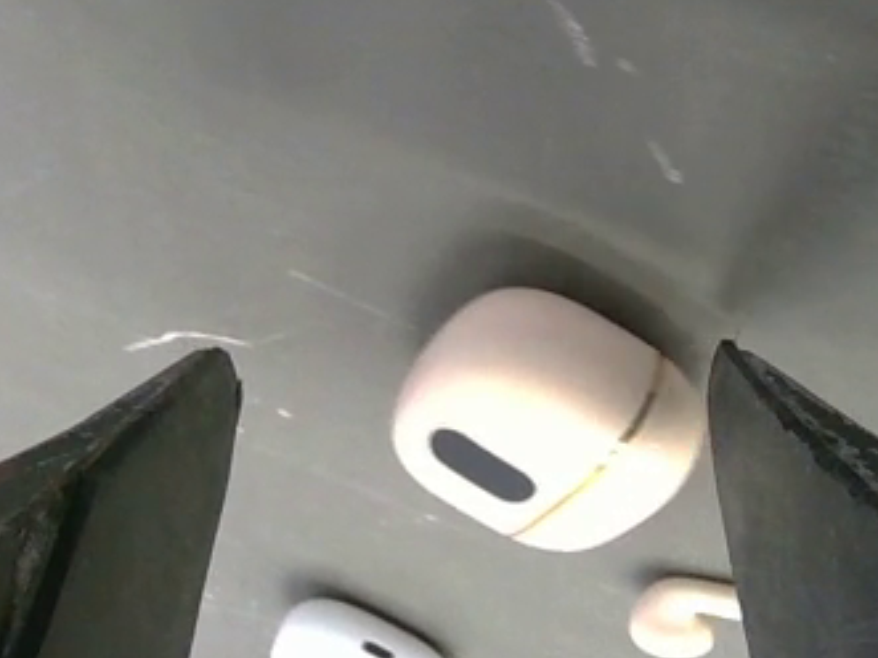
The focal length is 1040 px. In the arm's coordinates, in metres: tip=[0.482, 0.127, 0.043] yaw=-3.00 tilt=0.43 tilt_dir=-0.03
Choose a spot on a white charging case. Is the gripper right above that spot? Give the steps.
White charging case: pixel (542, 417)
Going straight down, the gripper lands at: (490, 334)
Gap right in the picture ≈ 0.011 m
Gap up in the picture ≈ -0.008 m
Picture right, in the arm's axes = (cos(yaw), sin(yaw)) = (cos(-3.00), sin(-3.00)) = (-0.990, -0.141)
Picture up, in the arm's axes = (-sin(yaw), cos(yaw)) = (0.141, -0.990)
Move = gap right · picture right + gap up · picture up = 0.011 · (-0.990, -0.141) + (-0.008) · (0.141, -0.990) = (-0.012, 0.006) m
Target = tip + move = (0.482, 0.127) + (-0.012, 0.006) = (0.470, 0.133) m
Length of the move = √((-0.012)² + 0.006²) = 0.013 m
Lined up (within 0.02 m)? 0.013 < 0.02, so yes
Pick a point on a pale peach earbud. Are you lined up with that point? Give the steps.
Pale peach earbud: pixel (672, 616)
Going straight down, the gripper lands at: (490, 334)
Gap right in the picture ≈ 0.037 m
Gap up in the picture ≈ -0.088 m
Picture right, in the arm's axes = (cos(yaw), sin(yaw)) = (cos(-3.00), sin(-3.00)) = (-0.990, -0.141)
Picture up, in the arm's axes = (-sin(yaw), cos(yaw)) = (0.141, -0.990)
Move = gap right · picture right + gap up · picture up = 0.037 · (-0.990, -0.141) + (-0.088) · (0.141, -0.990) = (-0.049, 0.082) m
Target = tip + move = (0.482, 0.127) + (-0.049, 0.082) = (0.433, 0.209) m
Length of the move = √((-0.049)² + 0.082²) = 0.096 m
Lined up (within 0.02 m)? 0.096 ≥ 0.02, so no
